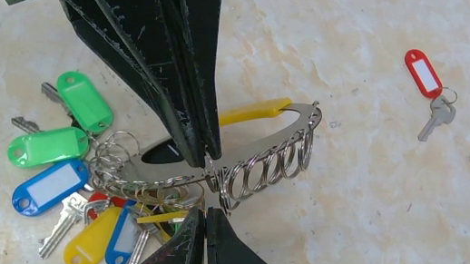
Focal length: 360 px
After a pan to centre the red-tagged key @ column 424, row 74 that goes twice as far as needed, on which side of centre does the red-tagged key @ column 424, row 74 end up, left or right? Left.
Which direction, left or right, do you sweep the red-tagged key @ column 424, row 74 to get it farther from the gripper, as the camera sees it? Right.
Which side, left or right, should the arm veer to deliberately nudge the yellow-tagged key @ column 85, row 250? Left.
